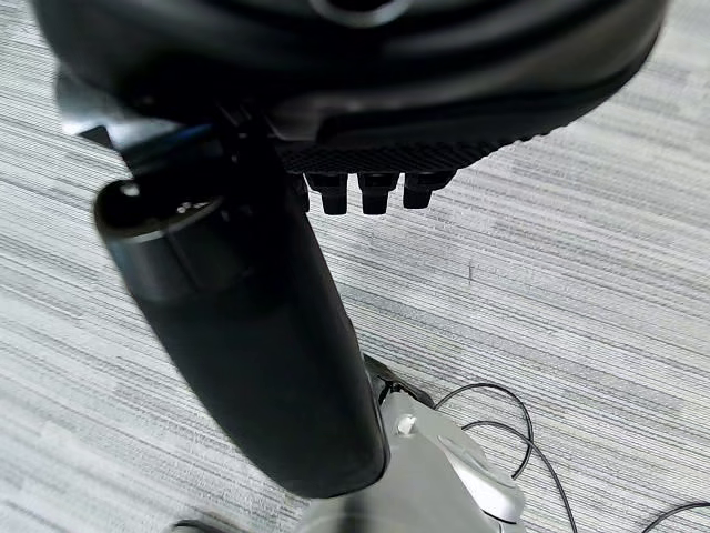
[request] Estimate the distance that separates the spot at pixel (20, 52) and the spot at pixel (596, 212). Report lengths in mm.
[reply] 1376 mm
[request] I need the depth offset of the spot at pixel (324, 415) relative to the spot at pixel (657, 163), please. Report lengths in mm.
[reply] -507 mm
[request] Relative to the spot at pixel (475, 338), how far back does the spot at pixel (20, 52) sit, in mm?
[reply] 255 mm
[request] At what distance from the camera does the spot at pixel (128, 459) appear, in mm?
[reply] 631 mm
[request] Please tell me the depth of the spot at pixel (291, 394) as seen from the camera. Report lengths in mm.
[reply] 68 mm
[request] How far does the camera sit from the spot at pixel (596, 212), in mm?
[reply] 581 mm
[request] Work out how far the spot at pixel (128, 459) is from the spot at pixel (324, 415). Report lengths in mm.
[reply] 765 mm
